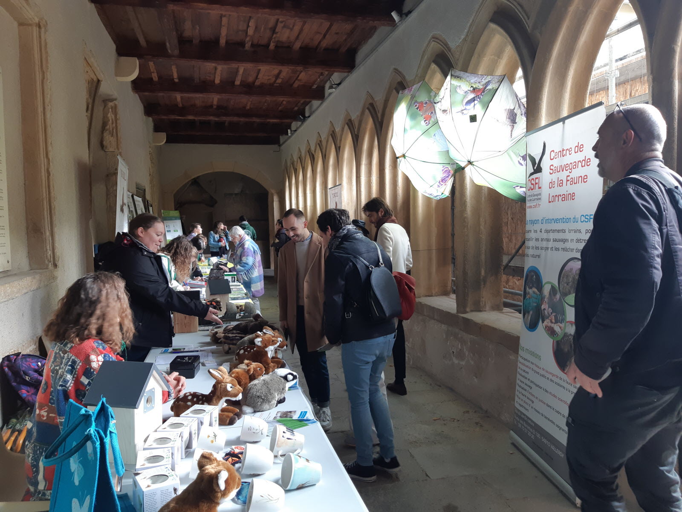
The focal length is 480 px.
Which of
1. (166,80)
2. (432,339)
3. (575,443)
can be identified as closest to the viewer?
(575,443)

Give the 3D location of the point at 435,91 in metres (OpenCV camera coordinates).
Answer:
(0.78, -1.36, 4.01)

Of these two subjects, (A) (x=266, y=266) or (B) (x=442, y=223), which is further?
(A) (x=266, y=266)

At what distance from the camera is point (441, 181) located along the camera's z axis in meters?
3.54

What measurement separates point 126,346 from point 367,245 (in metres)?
1.40

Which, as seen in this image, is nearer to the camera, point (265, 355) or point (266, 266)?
point (265, 355)

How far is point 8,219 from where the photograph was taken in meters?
2.65

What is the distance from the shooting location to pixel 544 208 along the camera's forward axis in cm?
254

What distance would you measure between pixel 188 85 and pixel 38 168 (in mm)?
5881

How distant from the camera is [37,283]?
9.14 feet

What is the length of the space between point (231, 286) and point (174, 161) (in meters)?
9.66

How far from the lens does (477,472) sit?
272 cm

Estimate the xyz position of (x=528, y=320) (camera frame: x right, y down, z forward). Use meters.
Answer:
(1.04, 0.36, 2.67)

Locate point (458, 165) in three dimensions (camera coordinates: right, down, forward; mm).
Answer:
(846, -649, 3479)

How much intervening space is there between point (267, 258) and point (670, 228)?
17.6 metres

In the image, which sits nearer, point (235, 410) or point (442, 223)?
point (235, 410)

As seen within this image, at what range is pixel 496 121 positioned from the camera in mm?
2971

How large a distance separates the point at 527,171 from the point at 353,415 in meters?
1.64

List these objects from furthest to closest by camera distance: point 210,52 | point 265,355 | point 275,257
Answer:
point 275,257 → point 210,52 → point 265,355

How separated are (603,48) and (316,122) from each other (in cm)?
508

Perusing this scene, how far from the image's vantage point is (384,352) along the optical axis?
8.55 ft

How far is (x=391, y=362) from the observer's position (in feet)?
16.7

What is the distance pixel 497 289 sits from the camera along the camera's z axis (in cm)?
401
